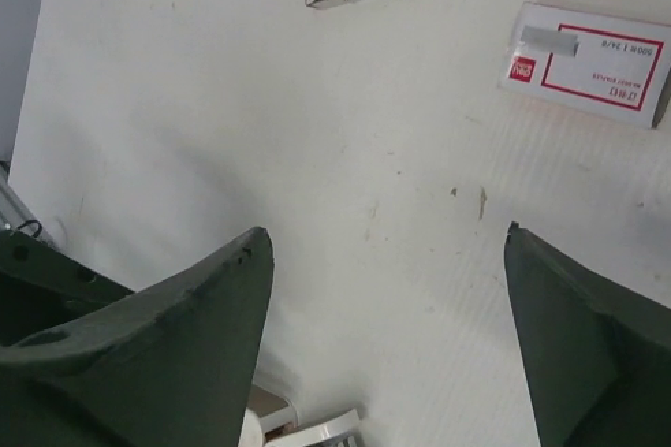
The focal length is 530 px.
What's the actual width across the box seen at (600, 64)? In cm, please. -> 3.7 centimetres
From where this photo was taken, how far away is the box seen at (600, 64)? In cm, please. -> 21.1 centimetres
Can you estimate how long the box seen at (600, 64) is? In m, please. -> 0.066 metres
